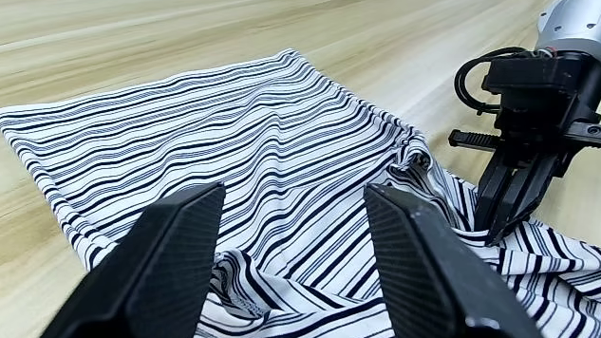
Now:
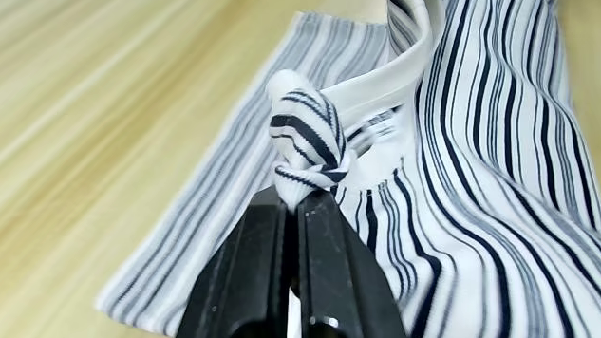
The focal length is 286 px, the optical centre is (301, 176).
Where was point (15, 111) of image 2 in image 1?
[13, 17]
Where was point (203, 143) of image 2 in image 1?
[137, 98]
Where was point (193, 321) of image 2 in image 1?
on the gripper
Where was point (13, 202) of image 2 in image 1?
out of view
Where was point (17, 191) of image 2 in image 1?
out of view
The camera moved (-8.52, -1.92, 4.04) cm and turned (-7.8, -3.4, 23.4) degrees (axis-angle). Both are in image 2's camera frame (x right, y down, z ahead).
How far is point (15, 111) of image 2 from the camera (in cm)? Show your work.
Match in image 1: (13, 17)
Lens distortion: too large to triangulate
Estimated depth ~ 31.5 cm
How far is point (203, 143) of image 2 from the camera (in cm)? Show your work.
Match in image 1: (137, 98)
Lens distortion: small
Without the rotation = (137, 98) rotated by (7.8, 3.4, -23.4) degrees = (129, 128)
Disparity in x = 129 - 203 = -74 px
Pixels from centre = 129 - 301 = -172 px
Depth = (focal length * move right - pixels from centre * move ahead) / disparity = (286 * (-8.52) - (-172) * 4.04) / (-74) = (-2436.72 - (-694.88)) / (-74) = -1741.84 / (-74) = 23.5 cm
